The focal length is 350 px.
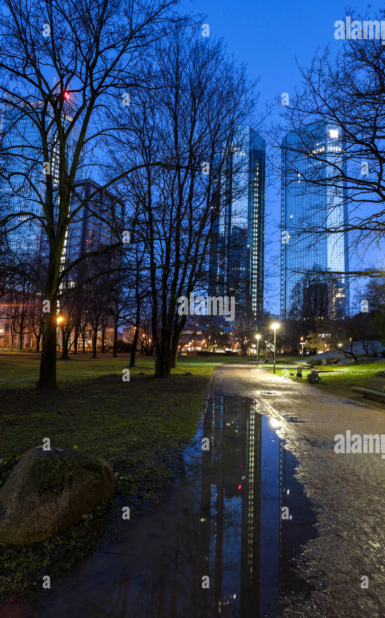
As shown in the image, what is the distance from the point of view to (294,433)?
7.92 meters

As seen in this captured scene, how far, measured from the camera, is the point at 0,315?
65.7 metres

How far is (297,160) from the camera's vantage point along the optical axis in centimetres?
1382

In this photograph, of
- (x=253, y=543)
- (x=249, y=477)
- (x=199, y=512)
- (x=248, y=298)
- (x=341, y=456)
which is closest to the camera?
(x=253, y=543)

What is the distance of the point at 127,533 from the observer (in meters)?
3.36

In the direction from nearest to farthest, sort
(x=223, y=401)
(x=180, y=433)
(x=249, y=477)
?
(x=249, y=477) < (x=180, y=433) < (x=223, y=401)

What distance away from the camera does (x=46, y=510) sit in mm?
3463

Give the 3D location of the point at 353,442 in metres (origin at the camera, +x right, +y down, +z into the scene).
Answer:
(3.44, 2.86, 7.10)

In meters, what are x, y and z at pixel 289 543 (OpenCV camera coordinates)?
(0.95, 2.30, 3.21)

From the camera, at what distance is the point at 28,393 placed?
12.4 meters

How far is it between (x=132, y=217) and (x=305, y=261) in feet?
75.8

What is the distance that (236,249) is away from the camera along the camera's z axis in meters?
18.2

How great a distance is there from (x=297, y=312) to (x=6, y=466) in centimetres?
7431

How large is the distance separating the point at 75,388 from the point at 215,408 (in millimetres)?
6518

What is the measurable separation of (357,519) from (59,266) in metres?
12.2

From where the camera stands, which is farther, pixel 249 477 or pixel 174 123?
pixel 174 123

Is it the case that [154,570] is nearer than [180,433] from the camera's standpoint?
Yes

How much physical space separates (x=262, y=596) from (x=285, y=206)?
1525cm

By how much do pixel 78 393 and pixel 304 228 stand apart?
434 inches

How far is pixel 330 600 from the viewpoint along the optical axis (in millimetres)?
2400

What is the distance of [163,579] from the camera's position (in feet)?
8.66

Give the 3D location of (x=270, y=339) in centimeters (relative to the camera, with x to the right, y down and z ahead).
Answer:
(1773, 707, 7729)

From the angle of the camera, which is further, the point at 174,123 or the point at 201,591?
the point at 174,123
